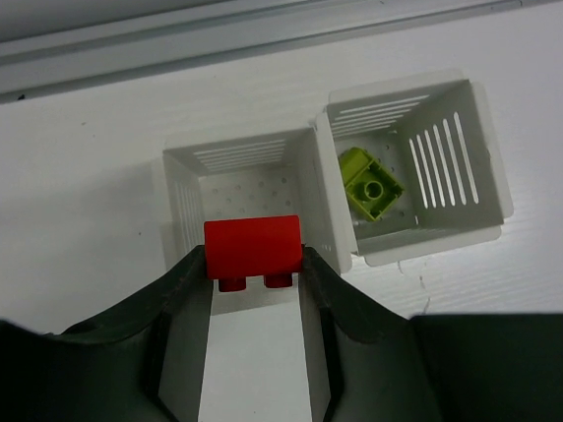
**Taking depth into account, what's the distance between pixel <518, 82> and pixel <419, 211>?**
5 inches

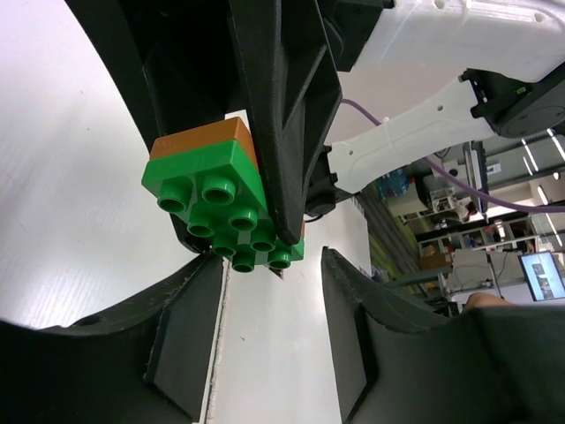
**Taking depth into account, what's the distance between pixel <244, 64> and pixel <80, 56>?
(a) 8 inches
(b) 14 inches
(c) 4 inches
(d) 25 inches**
(b) 14 inches

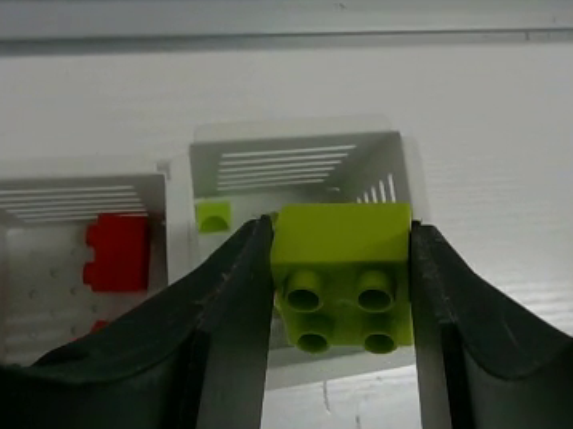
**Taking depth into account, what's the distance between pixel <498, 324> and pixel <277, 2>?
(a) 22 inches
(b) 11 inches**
(b) 11 inches

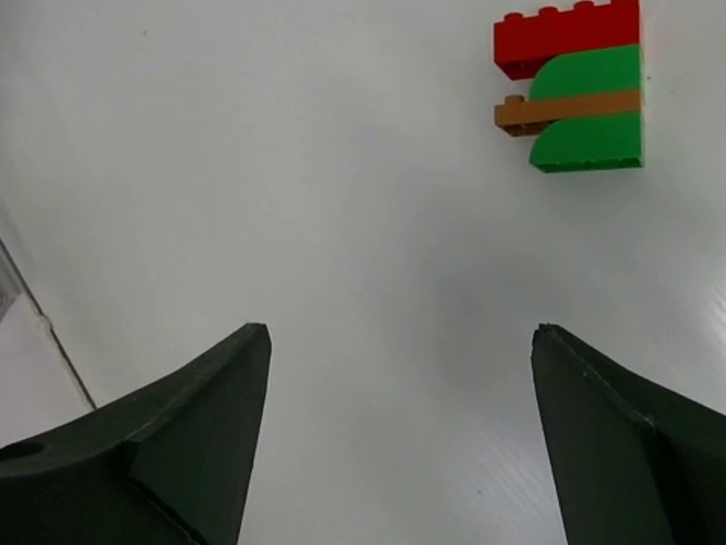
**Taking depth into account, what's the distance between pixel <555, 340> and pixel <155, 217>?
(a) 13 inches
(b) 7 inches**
(a) 13 inches

